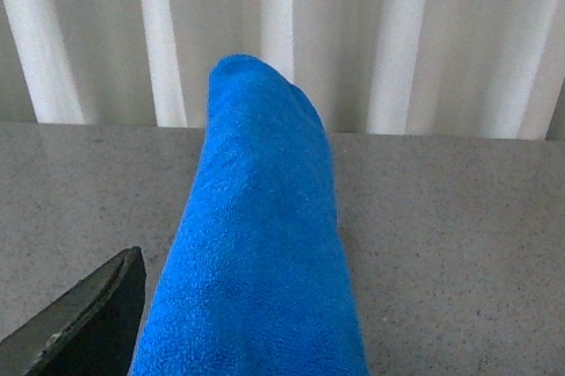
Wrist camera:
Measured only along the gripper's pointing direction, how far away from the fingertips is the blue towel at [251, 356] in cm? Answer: Roughly 8.3 cm ahead of the tips.
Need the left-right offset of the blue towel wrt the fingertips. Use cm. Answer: Maybe 3.4 cm left.
